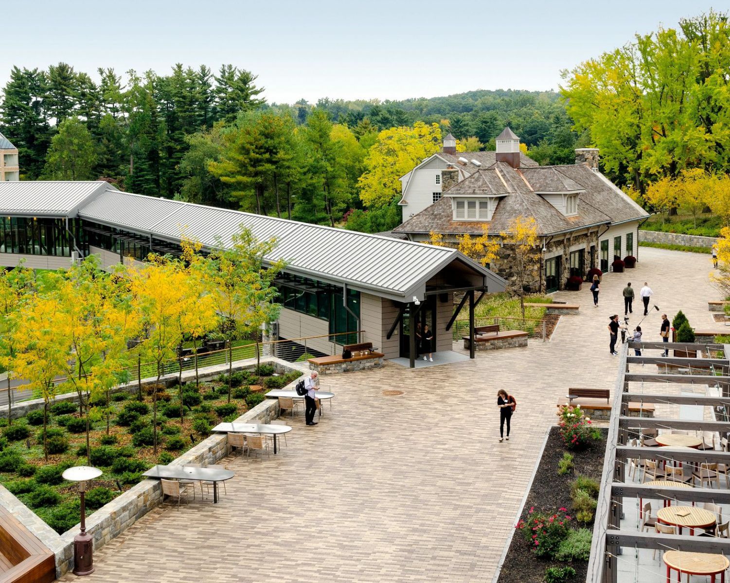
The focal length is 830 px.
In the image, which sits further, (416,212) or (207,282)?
(416,212)

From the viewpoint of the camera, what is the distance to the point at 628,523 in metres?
14.5

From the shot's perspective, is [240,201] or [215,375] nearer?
[215,375]

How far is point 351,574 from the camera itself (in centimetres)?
1438

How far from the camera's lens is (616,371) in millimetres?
28391

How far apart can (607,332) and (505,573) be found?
22.5 meters

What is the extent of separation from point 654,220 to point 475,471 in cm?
5849

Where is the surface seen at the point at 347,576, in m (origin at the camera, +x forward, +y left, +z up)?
(14.31, 0.31, -4.93)

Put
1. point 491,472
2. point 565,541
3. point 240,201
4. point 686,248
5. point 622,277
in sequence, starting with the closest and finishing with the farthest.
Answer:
1. point 565,541
2. point 491,472
3. point 622,277
4. point 686,248
5. point 240,201

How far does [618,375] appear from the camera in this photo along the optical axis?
1778 centimetres

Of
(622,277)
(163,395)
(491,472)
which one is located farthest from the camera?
(622,277)

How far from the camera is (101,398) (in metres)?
23.1

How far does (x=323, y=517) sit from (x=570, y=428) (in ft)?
22.8

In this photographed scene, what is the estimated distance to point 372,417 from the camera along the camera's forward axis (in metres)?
23.1

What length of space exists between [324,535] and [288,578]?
1790 mm

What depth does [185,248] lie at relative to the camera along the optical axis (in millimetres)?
34000

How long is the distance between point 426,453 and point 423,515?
3.56 m

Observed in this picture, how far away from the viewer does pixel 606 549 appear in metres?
10.3

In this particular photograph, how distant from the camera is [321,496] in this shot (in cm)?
1781

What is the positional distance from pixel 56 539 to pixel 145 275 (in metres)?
12.4

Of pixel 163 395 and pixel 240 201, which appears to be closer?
pixel 163 395

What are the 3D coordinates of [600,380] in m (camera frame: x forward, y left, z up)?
(26.91, -7.64, -2.88)

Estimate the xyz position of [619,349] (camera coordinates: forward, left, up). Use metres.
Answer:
(30.92, -9.50, -2.15)
